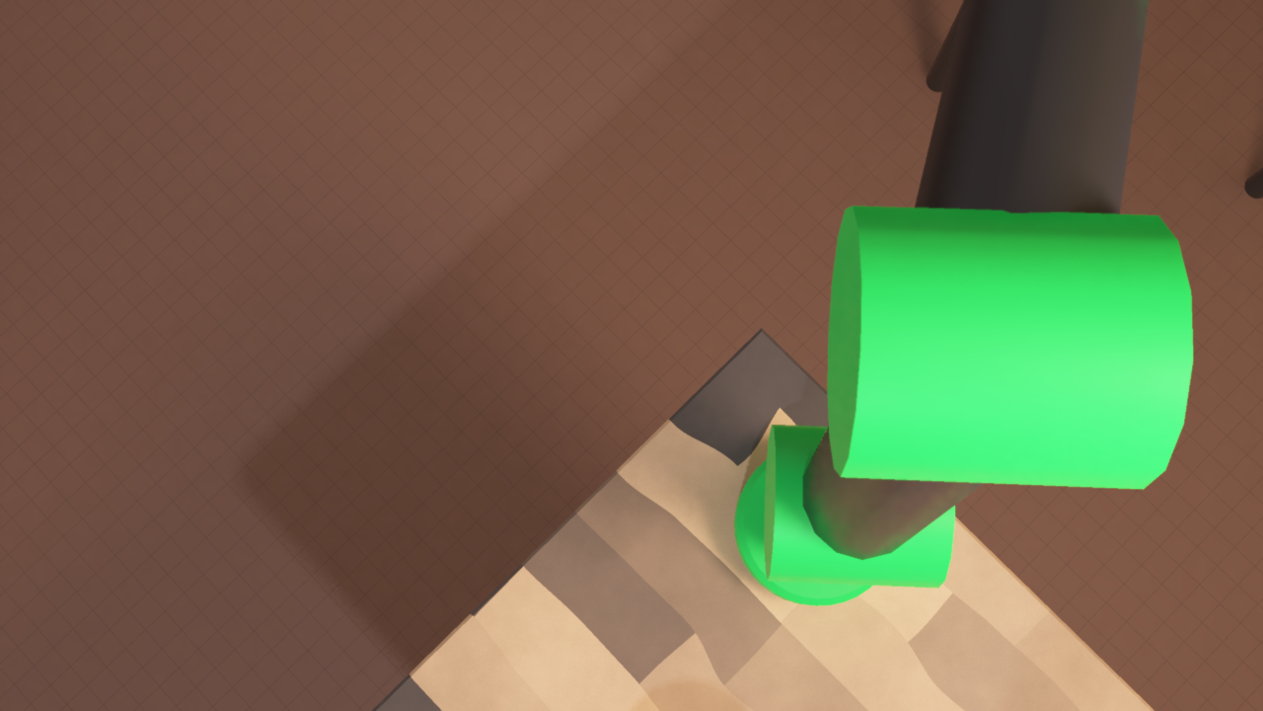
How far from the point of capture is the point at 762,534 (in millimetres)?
727

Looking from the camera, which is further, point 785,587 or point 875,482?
point 785,587

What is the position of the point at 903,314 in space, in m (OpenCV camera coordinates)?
(0.062, -0.009, 0.301)

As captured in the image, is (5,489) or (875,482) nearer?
(875,482)

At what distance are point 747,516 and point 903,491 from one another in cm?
33.3

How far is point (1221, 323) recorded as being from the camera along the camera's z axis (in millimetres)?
1467

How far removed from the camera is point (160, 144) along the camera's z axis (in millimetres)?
1547

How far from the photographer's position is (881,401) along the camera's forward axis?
0.994 feet

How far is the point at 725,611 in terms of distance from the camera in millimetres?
755

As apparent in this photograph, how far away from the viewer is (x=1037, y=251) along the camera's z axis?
0.307 metres

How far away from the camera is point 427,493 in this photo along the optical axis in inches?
57.59

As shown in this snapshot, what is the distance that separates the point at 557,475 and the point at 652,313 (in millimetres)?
213

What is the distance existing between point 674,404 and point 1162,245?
1.169 meters

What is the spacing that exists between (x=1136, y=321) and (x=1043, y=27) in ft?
0.324

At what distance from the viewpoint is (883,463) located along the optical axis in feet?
1.040

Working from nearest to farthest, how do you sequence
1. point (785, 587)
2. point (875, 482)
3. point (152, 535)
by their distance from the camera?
point (875, 482), point (785, 587), point (152, 535)

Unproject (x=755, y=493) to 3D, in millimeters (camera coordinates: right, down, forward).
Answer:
(69, 77, 731)

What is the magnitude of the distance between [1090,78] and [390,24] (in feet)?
4.348

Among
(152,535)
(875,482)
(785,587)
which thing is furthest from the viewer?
(152,535)

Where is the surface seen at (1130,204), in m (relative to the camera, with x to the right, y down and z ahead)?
(0.570, -0.172, 1.495)

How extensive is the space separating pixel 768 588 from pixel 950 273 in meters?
0.451

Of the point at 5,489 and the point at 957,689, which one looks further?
the point at 5,489

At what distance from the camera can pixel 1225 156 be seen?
4.927 ft
